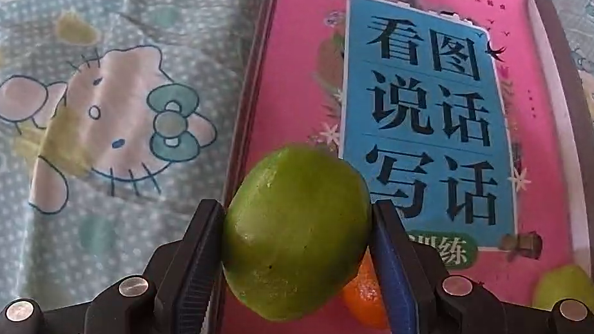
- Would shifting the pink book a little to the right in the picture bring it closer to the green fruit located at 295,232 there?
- no
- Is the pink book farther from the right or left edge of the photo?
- left
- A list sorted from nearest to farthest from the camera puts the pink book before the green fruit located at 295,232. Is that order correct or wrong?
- wrong
